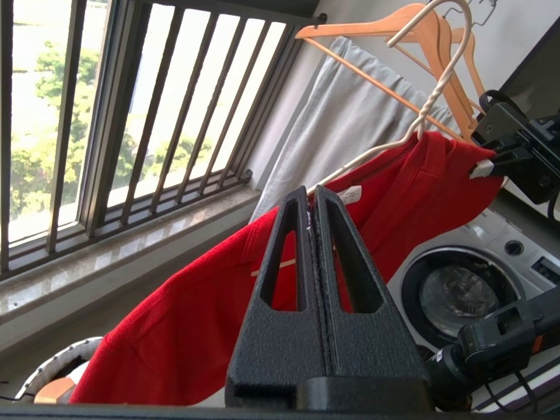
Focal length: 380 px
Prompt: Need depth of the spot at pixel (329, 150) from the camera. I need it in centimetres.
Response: 102.5 centimetres from the camera.

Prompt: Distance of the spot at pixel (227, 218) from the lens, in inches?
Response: Roughly 67.4 inches.

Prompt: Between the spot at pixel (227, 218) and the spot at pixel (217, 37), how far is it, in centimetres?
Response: Just about 81.4 centimetres.

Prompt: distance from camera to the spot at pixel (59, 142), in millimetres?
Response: Looks like 903 millimetres.

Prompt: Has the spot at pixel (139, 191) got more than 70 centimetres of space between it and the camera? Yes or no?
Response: Yes

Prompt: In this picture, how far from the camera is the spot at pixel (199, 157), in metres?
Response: I'd estimate 1.486 metres.

